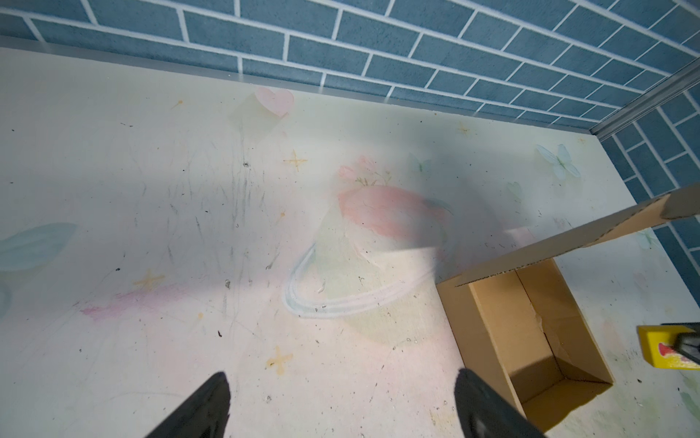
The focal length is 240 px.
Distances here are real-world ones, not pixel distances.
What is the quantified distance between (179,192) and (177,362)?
0.157 m

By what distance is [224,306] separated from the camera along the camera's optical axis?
236 millimetres

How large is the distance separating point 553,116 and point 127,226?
33.01 inches

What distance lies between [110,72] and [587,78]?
802 millimetres

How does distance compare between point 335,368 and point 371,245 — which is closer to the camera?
point 335,368

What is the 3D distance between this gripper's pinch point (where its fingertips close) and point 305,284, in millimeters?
177

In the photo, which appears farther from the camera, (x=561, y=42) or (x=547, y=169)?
(x=547, y=169)

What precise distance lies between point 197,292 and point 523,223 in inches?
19.15

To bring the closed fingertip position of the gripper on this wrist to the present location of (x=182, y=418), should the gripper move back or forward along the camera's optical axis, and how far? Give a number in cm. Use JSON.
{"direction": "back", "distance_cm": 2.3}

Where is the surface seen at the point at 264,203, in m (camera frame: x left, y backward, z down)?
(0.088, -0.285, -0.038)

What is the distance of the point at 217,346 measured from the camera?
8.78 inches

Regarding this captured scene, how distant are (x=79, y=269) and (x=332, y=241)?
0.232 meters

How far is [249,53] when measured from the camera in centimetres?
34.6

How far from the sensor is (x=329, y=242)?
29.3cm

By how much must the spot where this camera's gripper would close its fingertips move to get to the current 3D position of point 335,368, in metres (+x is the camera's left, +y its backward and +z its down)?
(0.004, -0.153, 0.070)

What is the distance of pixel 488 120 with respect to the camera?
491 mm

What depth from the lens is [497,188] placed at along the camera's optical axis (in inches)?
16.80

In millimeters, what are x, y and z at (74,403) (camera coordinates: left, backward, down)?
(200, -183, 115)

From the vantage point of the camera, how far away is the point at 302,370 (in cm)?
23.7

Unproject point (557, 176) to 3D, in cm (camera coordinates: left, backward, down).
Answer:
(-44.5, -50.2, -12.0)

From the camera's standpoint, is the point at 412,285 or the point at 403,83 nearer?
the point at 412,285

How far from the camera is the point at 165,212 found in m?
0.250

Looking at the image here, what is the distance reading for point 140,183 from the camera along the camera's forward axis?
25.2cm

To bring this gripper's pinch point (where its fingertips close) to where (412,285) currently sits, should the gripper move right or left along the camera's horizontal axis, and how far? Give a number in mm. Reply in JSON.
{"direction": "right", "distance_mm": 90}

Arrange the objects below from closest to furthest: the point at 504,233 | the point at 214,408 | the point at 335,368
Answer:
the point at 214,408 → the point at 335,368 → the point at 504,233

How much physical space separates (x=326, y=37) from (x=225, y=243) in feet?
0.979

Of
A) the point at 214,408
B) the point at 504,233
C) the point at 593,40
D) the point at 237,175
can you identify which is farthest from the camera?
the point at 593,40
